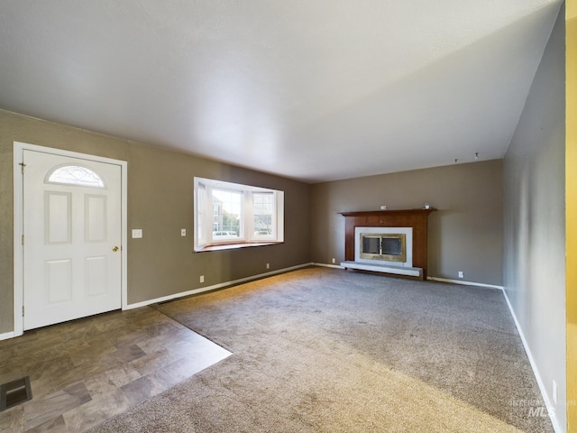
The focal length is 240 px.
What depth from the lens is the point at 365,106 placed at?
2.53 meters

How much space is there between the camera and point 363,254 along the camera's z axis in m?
6.06

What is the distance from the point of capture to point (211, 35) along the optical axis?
1.55 meters

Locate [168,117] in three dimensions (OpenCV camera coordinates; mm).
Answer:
(-1379, -1131, 2754)

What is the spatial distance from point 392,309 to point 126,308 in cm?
386

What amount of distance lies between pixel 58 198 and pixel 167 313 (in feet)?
6.54

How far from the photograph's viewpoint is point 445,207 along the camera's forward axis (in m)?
5.12

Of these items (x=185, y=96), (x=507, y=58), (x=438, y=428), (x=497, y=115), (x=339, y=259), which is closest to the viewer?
(x=438, y=428)

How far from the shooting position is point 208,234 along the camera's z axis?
195 inches

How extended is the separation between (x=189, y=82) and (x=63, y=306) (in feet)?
10.3

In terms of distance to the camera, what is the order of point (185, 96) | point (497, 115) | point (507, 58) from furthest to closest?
point (497, 115) → point (185, 96) → point (507, 58)

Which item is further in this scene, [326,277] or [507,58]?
[326,277]

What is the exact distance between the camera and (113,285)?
3.39m

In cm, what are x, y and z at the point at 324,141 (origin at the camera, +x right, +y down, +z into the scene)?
(53, -112, 357)

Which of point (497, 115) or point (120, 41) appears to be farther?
point (497, 115)

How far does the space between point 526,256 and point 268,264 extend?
4525 mm

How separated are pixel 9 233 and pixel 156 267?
1656 millimetres

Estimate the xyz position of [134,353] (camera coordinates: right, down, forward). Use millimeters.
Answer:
(-1501, 1333, 2346)

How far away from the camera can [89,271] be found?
3.20 meters

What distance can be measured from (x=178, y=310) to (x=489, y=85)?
14.5ft

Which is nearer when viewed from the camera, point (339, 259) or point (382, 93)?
point (382, 93)

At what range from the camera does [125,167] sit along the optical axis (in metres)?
3.52

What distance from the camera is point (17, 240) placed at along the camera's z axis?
2686 millimetres
